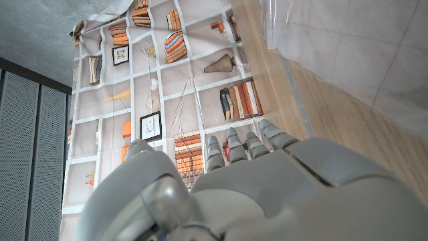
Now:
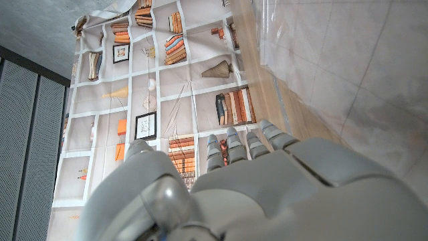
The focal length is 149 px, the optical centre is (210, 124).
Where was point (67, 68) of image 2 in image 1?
[68, 75]
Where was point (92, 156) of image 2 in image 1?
[98, 161]
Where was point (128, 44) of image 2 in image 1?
[127, 45]
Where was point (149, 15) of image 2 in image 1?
[146, 15]
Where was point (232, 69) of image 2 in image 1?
[235, 63]
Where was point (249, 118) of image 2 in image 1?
[255, 111]
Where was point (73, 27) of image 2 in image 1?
[71, 33]
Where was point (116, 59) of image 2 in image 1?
[116, 61]
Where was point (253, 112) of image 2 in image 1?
[259, 105]
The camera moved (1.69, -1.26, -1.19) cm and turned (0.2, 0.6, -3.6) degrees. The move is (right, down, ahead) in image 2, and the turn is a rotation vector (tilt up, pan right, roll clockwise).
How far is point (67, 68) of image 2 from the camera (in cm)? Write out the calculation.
Match in image 1: (68, 75)
Lens distortion: small, but non-square pixels can throw off triangulation
Depth by eye ≈ 132.1 cm
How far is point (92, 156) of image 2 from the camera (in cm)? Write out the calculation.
Match in image 1: (98, 161)
Lens distortion: small
With the camera's turn undone = (98, 161) rotated by (-0.2, -0.6, 3.6) degrees = (93, 155)
Parallax in x = 93 - 92 = 1 px, too small to triangulate
Depth by eye ≈ 62.7 cm
